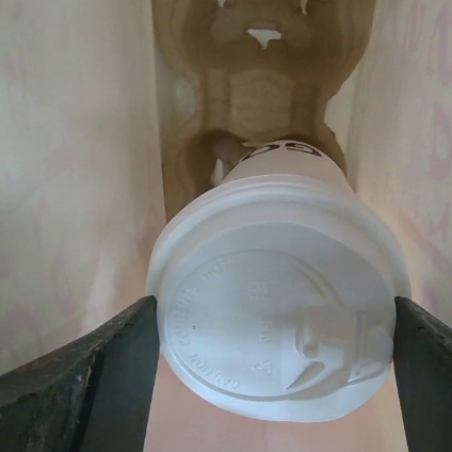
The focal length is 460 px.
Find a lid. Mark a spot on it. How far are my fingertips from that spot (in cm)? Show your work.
Where the fingertips would meet: at (278, 307), depth ≈ 14.9 cm
Lid: at (278, 278), depth ≈ 12.7 cm
Forward = object depth − fingertip depth = 12.7 − 14.9 = -2.2 cm
Right of the fingertips ≈ 0.1 cm
Down from the fingertips ≈ -1.1 cm
Straight-line distance = √(forward² + right² + down²) = √((-2.2)² + 0.1² + (-1.1)²) = 2.5 cm
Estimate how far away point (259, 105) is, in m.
0.23
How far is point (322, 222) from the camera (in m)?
0.12
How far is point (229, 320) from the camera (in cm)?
13.2
